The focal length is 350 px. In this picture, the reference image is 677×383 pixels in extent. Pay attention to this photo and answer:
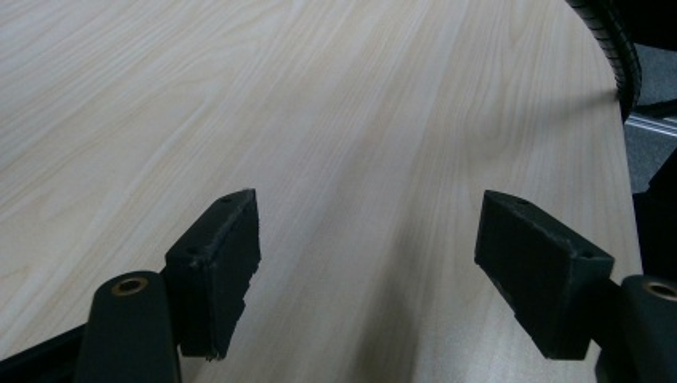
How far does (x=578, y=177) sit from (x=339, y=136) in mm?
125

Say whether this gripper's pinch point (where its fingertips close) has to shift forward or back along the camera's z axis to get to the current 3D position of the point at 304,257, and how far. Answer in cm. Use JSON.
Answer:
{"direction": "forward", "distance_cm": 3.3}

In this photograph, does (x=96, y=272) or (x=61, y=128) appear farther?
(x=61, y=128)

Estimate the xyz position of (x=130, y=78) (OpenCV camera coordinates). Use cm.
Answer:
(-12.7, -6.9, 20.9)

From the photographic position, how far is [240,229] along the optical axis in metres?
0.084

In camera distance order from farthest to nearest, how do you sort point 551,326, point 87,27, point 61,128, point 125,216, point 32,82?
1. point 87,27
2. point 32,82
3. point 61,128
4. point 125,216
5. point 551,326

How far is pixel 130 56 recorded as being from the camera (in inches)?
8.73

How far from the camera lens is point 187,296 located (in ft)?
0.224

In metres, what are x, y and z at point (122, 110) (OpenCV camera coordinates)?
(-0.122, -0.046, 0.193)

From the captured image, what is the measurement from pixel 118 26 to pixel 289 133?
0.532 ft

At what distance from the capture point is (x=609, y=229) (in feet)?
0.522

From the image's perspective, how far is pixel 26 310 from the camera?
130mm

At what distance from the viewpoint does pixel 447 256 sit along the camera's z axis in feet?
0.488

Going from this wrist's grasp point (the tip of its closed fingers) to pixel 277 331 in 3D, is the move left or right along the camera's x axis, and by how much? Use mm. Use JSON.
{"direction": "left", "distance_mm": 33}

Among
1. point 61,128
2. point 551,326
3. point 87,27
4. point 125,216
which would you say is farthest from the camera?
point 87,27

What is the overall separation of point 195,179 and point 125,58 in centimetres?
11.7

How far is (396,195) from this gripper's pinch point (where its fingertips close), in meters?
0.056

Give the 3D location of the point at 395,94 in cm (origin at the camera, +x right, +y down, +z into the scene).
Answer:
(3.4, -5.8, 20.8)

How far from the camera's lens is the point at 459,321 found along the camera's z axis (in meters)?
0.133

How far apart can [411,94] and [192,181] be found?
133mm

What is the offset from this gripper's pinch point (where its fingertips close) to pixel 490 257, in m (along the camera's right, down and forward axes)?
(0.033, 0.011, -0.017)

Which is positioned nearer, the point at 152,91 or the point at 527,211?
the point at 527,211

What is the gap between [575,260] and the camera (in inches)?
2.69

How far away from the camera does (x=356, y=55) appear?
23.0cm

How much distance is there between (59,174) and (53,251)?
0.142 ft

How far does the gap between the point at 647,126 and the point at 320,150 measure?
133.0 centimetres
